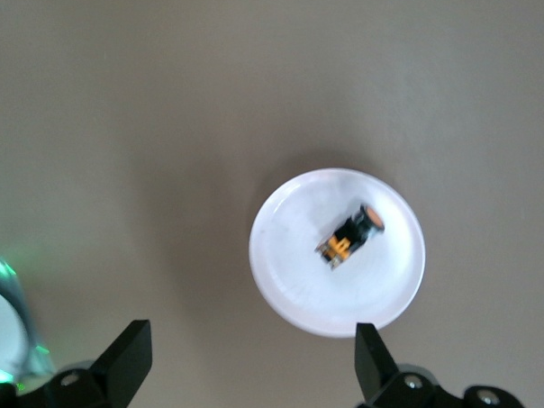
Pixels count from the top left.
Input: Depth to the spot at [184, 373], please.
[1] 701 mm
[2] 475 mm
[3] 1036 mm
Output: [2] 475 mm
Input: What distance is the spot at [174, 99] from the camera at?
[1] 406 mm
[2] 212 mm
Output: [1] 406 mm
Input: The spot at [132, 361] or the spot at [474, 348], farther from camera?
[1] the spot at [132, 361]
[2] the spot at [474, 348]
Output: [2] the spot at [474, 348]
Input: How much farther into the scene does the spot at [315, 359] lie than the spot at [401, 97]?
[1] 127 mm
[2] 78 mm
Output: [2] 78 mm
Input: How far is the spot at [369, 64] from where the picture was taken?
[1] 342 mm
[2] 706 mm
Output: [1] 342 mm
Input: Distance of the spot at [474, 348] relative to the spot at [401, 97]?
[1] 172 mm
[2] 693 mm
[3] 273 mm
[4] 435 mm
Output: [3] 273 mm
